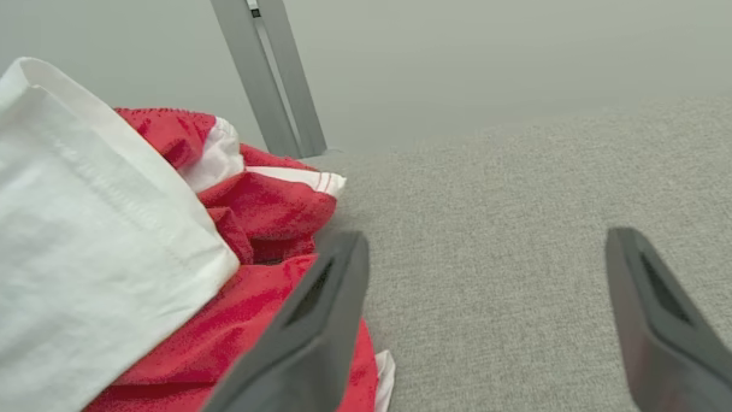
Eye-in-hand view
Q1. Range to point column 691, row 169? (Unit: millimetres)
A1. ~329 mm

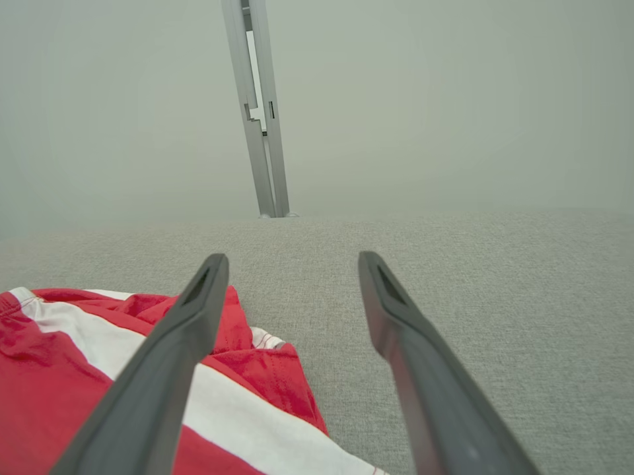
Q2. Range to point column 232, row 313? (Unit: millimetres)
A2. ~250 mm

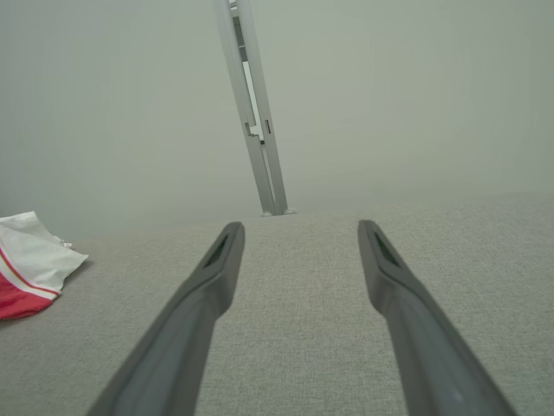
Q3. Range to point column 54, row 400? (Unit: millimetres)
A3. ~254 mm

